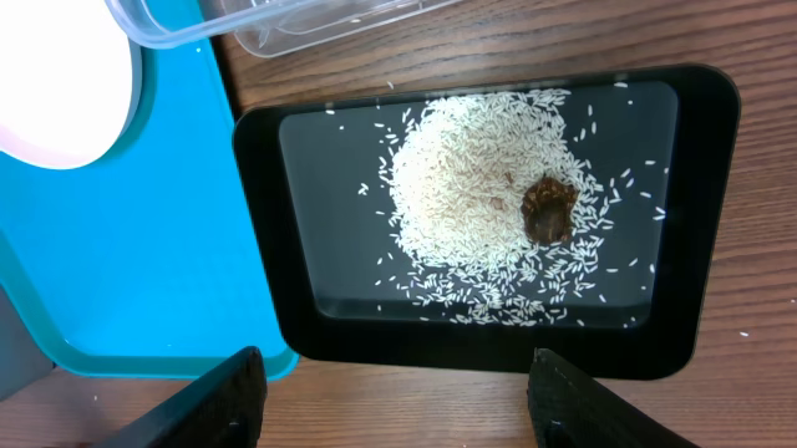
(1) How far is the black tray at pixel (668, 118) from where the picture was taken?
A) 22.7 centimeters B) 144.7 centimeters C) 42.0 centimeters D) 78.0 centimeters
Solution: A
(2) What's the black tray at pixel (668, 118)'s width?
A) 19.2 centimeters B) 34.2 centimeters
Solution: A
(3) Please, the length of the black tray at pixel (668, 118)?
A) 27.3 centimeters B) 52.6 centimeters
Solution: A
